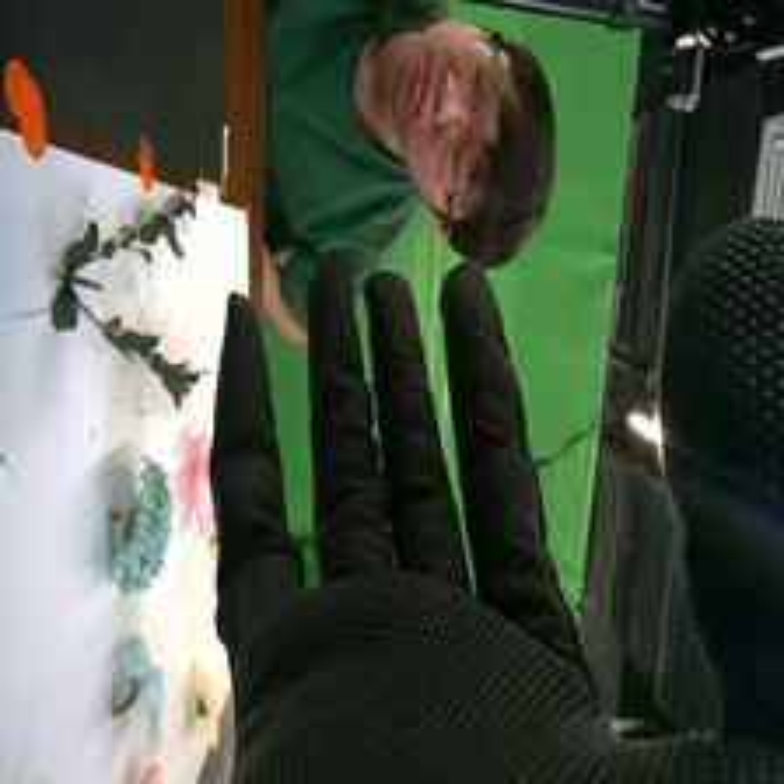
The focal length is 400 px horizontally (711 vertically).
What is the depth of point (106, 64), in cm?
21.2
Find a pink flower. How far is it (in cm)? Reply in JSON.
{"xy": [190, 481], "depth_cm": 32.7}
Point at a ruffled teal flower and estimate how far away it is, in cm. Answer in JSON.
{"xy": [141, 540], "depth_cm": 22.3}
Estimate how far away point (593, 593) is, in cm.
280.2
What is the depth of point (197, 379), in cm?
33.1
